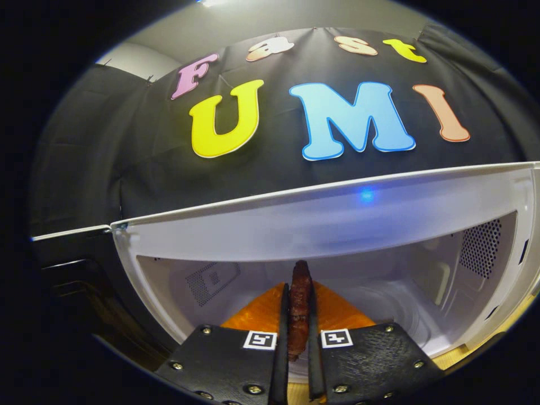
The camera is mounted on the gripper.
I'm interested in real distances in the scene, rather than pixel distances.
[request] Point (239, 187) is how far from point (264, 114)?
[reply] Straight line: 10.6 in.
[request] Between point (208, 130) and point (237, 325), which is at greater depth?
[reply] Probably point (208, 130).
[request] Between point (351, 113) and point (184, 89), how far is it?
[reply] My estimate is 31.1 in.
